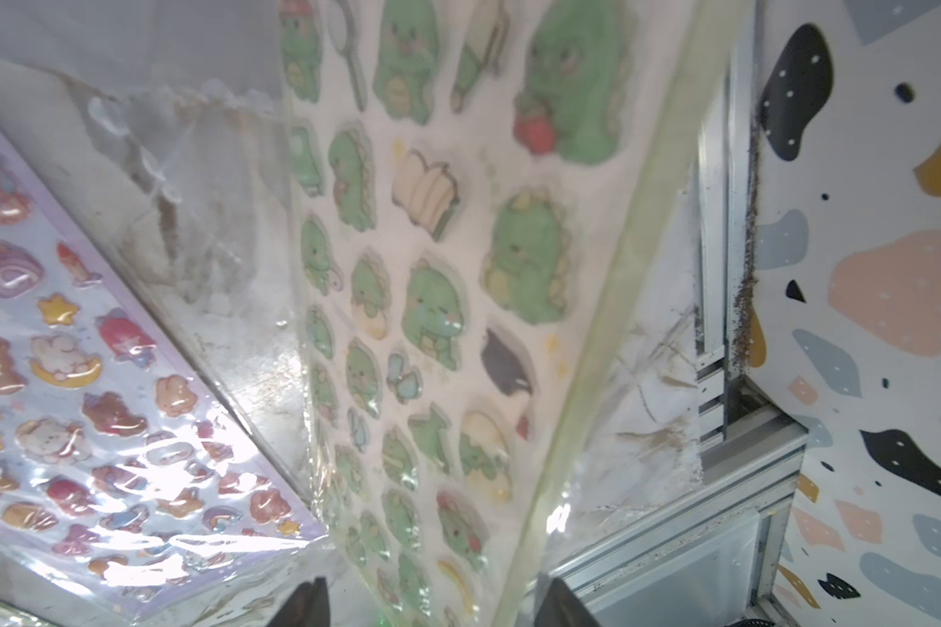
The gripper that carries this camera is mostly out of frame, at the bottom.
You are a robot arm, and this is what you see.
from the fingertips, is the purple sticker sheet located at x=32, y=404 under 200 millimeters away
Return a boolean.
=> true
